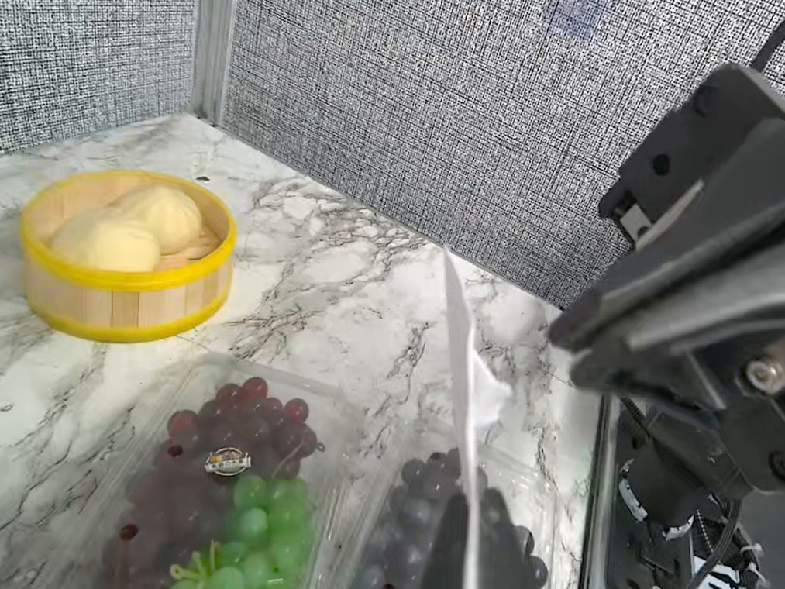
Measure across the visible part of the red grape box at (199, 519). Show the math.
Real size ≈ 15.8 cm
Opposite edges: (109, 475), (322, 580)
Size in the image = √((322 - 109)² + (580 - 475)²) = 237 px
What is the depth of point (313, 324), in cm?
51.8
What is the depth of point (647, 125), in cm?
66.0
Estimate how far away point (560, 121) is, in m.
0.689
